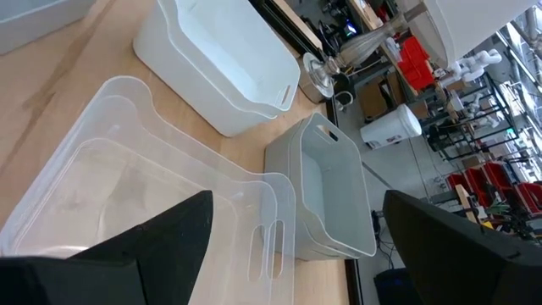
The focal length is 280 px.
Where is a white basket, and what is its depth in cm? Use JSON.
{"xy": [313, 153], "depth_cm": 50.1}
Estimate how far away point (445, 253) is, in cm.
7.3
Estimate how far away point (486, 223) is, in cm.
215.3
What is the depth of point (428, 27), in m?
0.515
